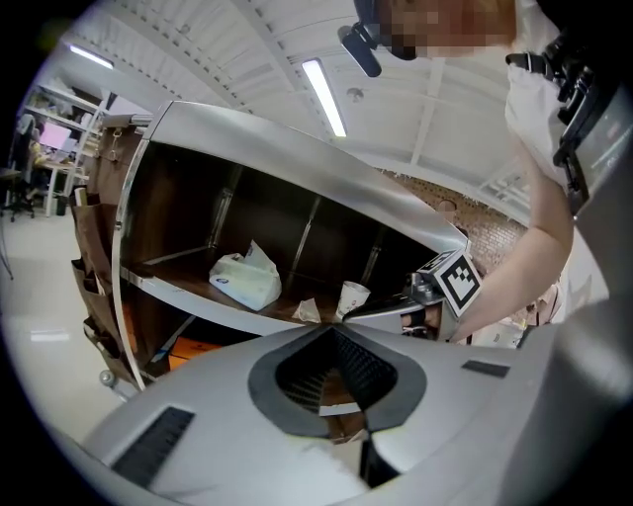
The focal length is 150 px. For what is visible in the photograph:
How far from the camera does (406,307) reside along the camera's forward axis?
0.170 m

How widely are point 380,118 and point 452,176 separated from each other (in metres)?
1.387

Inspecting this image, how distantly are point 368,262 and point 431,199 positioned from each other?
6.487ft

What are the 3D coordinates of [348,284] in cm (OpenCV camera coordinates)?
(6.7, 8.4, 37.4)

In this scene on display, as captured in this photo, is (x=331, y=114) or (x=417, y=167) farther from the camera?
(x=417, y=167)

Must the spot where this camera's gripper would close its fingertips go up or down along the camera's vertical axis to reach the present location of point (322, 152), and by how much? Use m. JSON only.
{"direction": "up", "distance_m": 0.192}

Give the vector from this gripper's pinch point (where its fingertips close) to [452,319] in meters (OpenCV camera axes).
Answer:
(0.155, 0.032, 0.032)

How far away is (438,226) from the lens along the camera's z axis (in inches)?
10.17

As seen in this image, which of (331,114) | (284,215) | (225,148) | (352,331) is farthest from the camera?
(331,114)

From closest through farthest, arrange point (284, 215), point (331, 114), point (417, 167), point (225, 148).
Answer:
point (225, 148) → point (284, 215) → point (331, 114) → point (417, 167)

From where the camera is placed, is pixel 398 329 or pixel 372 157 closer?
pixel 398 329

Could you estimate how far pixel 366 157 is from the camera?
7.007ft

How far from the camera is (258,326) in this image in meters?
0.233

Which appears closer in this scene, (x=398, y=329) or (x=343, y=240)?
(x=398, y=329)

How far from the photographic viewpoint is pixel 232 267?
0.924ft

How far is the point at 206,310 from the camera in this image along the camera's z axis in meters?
0.207

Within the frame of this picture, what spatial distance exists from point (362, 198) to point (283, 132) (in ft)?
0.480

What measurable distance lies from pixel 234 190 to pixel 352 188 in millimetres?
524

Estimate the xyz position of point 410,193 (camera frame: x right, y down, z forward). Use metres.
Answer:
(0.155, -0.103, 0.230)

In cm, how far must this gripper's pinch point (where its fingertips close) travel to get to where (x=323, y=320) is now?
21.6

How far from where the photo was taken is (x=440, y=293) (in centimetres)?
14.9

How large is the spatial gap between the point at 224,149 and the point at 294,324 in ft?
0.980

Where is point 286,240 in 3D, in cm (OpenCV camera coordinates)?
(-14.3, -4.3, 58.3)

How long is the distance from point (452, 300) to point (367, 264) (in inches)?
21.81

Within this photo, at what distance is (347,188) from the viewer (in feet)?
0.667

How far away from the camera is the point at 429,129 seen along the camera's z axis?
4.242 ft

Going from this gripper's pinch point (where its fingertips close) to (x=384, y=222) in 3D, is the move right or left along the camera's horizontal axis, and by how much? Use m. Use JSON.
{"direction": "right", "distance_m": 0.091}
